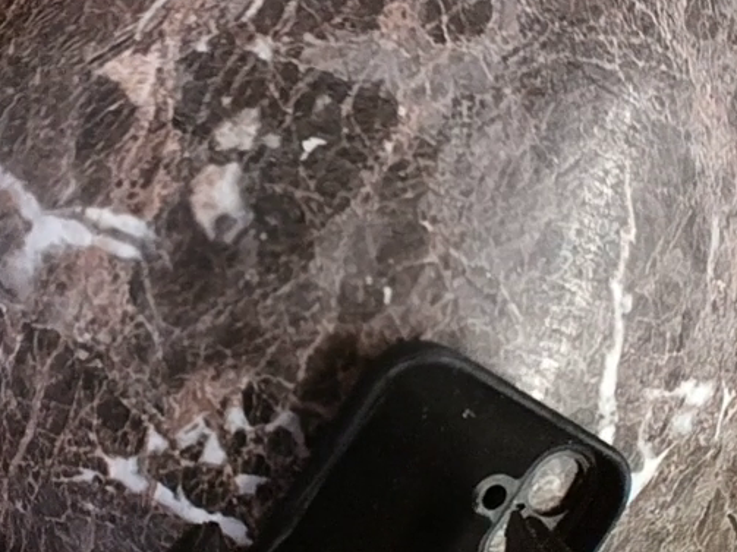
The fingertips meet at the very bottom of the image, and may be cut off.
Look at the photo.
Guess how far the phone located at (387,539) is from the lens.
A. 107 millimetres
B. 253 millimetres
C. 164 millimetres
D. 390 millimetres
A
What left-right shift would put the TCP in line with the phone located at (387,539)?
5 millimetres right
